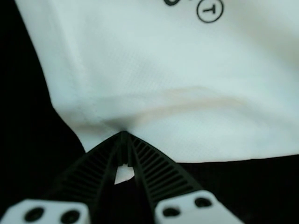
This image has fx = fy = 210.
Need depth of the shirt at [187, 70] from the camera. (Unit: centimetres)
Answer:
13.2
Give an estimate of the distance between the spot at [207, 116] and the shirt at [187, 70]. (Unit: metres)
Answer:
0.034
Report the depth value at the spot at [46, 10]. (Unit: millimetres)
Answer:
123
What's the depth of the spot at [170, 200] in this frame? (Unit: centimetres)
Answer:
8.5
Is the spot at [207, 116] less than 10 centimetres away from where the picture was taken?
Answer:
nope
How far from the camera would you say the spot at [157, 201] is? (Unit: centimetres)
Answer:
8.8
